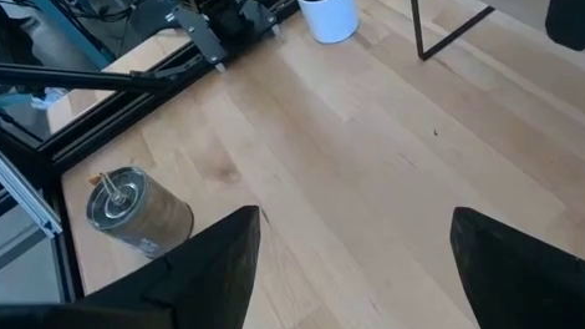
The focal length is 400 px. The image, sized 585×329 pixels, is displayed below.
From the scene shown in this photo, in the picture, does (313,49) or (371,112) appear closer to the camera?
(371,112)

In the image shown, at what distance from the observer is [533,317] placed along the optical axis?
0.070 metres

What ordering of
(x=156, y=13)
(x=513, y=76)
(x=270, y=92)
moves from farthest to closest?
(x=156, y=13)
(x=270, y=92)
(x=513, y=76)

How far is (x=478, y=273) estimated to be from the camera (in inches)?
3.48

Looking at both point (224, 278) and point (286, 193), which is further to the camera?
point (286, 193)

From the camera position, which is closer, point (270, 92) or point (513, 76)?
point (513, 76)

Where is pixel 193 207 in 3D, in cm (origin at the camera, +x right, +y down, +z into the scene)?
(-12.3, 5.3, 51.7)

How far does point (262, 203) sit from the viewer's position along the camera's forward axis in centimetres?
48.2

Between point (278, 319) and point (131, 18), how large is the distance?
223.1 centimetres

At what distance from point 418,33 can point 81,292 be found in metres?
0.518

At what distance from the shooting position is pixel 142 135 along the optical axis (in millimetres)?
627

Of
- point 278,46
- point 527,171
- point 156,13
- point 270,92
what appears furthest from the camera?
point 156,13

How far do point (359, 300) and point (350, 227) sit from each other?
7.7 centimetres

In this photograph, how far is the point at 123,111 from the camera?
0.645m

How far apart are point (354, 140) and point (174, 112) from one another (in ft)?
0.973

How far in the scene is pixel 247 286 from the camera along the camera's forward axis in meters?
0.095

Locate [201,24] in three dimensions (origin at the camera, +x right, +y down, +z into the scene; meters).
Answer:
(-0.142, -0.219, 0.638)

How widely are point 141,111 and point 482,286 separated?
0.630 metres

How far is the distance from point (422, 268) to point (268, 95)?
322 mm

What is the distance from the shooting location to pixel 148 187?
0.441m

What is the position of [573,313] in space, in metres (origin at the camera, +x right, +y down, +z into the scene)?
(0.044, 0.023, 0.060)

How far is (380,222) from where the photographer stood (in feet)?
1.364

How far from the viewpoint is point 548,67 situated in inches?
17.23
